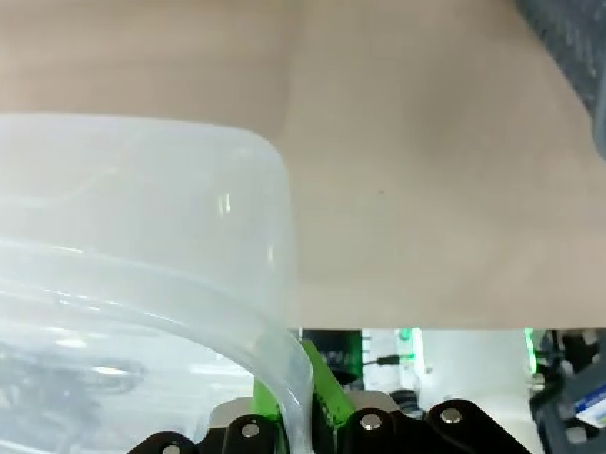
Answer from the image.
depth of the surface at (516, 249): 0.370 m
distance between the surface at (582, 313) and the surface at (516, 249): 0.122 m
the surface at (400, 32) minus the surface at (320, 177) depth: -0.067 m
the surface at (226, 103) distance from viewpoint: 0.303 m
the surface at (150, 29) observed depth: 0.273 m
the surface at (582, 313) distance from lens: 0.420 m
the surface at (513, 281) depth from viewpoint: 0.393 m
